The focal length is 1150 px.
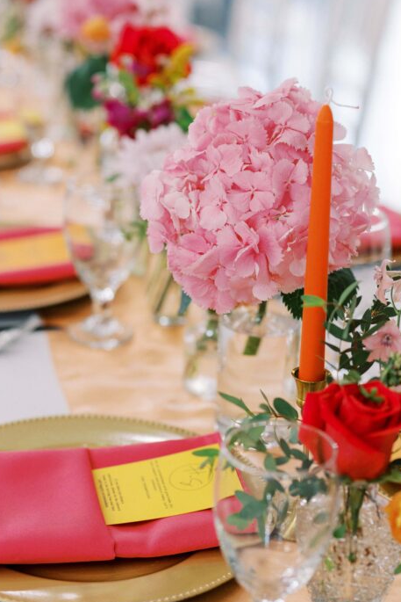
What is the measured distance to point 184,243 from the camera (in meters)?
0.99

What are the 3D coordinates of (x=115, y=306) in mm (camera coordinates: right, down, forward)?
(-114, 7, 1543)

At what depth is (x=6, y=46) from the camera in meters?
2.51

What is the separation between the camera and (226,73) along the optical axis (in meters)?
2.96

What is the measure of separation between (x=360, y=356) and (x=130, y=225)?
568 millimetres

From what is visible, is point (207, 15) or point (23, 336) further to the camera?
point (207, 15)

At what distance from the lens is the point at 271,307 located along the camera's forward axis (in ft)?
4.78

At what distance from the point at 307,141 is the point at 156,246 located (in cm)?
16

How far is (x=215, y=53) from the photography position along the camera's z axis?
10.7 ft

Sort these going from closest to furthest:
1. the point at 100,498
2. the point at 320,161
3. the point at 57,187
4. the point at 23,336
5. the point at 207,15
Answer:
the point at 320,161 → the point at 100,498 → the point at 23,336 → the point at 57,187 → the point at 207,15

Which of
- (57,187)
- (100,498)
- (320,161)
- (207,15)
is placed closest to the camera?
(320,161)

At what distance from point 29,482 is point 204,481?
6.3 inches

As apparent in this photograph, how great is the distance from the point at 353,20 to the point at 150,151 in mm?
1575

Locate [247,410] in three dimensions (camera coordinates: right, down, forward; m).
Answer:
(0.04, 0.08, 0.86)

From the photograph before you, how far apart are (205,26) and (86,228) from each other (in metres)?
6.12

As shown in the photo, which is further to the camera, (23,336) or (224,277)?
(23,336)

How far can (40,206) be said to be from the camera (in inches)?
75.4

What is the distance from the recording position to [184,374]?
4.37 feet

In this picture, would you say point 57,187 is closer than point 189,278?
No

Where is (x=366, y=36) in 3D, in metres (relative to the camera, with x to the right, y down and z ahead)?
(0.39, -0.62, 2.69)

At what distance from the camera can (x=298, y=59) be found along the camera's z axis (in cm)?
626

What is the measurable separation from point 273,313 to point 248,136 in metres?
0.26

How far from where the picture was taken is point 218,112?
3.30 ft
